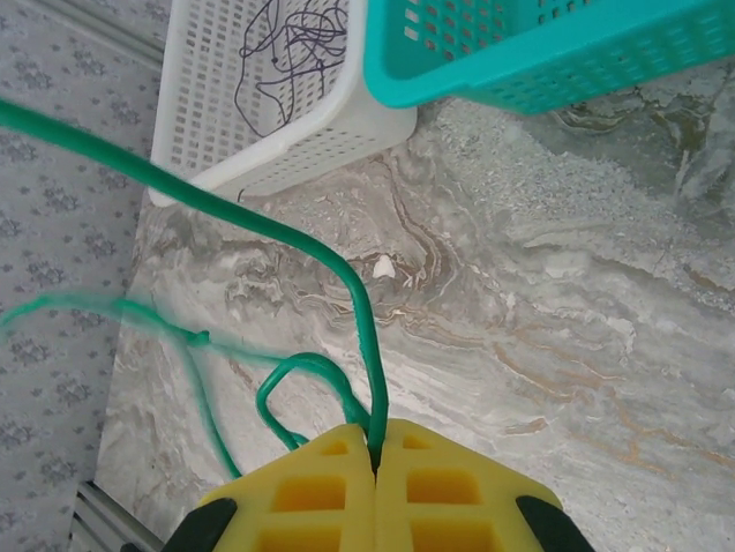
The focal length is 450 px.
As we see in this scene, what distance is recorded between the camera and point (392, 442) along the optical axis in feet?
0.27

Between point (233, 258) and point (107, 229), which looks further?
point (107, 229)

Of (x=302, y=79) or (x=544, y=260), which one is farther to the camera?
(x=302, y=79)

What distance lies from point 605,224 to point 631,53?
8.2cm

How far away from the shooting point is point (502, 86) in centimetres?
21.4

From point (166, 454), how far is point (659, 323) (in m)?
0.51

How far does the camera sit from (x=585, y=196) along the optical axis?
0.803 ft

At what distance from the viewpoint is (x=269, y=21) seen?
0.49 meters

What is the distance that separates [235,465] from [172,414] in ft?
0.48

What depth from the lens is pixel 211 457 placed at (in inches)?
17.70

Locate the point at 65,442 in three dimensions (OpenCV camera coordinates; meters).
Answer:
(-0.458, 0.253, 0.677)

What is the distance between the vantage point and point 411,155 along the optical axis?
0.34 meters

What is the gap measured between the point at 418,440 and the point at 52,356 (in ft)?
2.51

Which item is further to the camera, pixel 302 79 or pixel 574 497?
pixel 302 79

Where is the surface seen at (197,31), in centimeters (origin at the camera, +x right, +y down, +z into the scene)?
(-16.8, -24.2, 44.4)

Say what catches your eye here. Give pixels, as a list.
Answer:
- green cable (289, 236)

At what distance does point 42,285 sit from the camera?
0.67 m

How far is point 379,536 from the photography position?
5.5 cm
